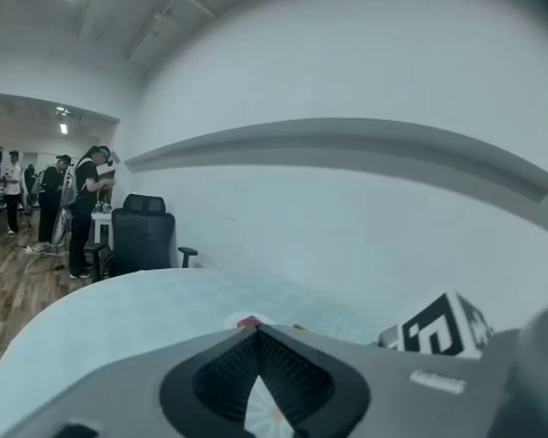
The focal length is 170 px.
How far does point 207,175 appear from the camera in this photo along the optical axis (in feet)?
3.737

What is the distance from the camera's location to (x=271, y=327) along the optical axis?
91 millimetres

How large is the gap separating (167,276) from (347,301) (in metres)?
0.753

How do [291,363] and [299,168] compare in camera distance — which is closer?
[291,363]

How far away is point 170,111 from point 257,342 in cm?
182.1

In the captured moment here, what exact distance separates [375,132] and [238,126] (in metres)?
0.656

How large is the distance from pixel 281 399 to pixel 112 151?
9.770 feet

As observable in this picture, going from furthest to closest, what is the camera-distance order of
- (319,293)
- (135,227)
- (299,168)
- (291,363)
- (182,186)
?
(182,186) → (135,227) → (299,168) → (319,293) → (291,363)

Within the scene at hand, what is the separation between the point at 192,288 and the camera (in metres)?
0.520

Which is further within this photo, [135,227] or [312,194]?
[135,227]

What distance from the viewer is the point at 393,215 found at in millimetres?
658

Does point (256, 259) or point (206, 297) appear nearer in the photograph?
point (206, 297)

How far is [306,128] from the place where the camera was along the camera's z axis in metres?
0.775

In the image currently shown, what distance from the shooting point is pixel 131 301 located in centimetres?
33.7

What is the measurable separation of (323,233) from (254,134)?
0.645 m

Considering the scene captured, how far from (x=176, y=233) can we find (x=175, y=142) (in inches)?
28.43

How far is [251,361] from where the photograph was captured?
0.082 meters

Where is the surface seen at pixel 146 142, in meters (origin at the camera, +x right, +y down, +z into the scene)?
(-1.267, -0.845, 1.445)

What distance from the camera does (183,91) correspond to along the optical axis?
1.215 m

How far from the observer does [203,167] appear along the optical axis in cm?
116.7

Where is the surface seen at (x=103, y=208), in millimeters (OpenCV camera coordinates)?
(-1740, -179, 1288)

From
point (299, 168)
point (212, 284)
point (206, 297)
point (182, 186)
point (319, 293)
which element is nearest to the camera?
point (206, 297)

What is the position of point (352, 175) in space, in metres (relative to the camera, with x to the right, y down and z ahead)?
(0.346, -0.198, 0.749)
